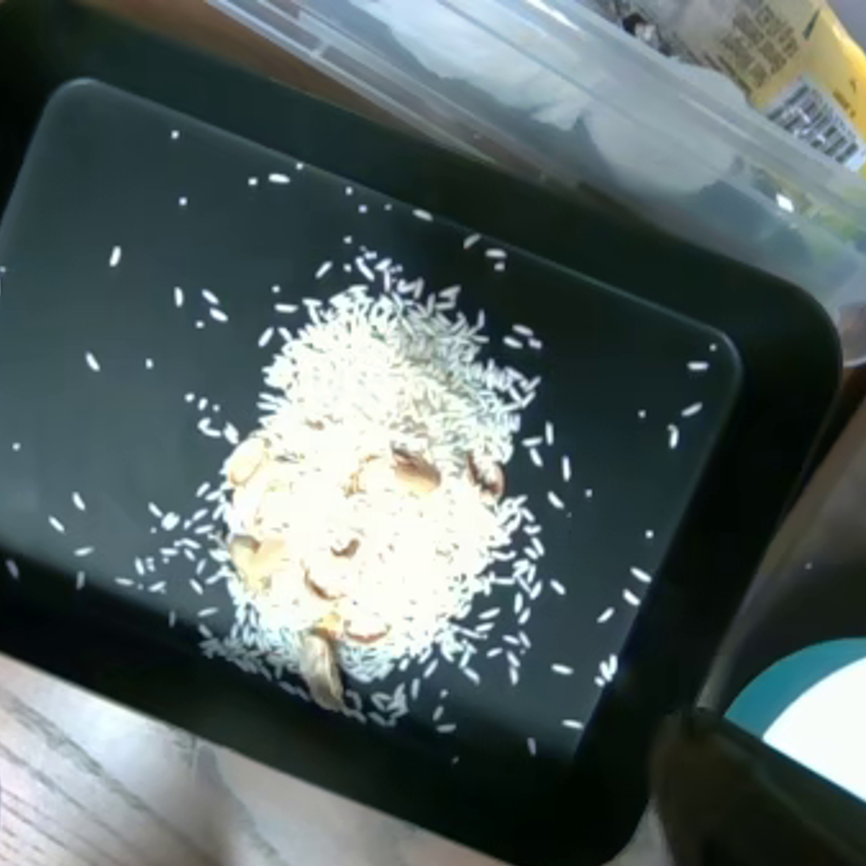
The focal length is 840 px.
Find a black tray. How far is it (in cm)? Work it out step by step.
Pixel: (34, 196)
Endpoints: (192, 732), (426, 146)
Size in the image = sqrt((426 - 192)**2 + (732 - 146)**2) = 631 px
True size ~ 19.2 cm
Distance from the camera = focal length * true size / size in the image = 840 * 19.2 / 631 = 25.6 cm
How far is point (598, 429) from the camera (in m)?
0.28
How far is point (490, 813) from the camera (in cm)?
27.0
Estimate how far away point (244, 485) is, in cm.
28.0
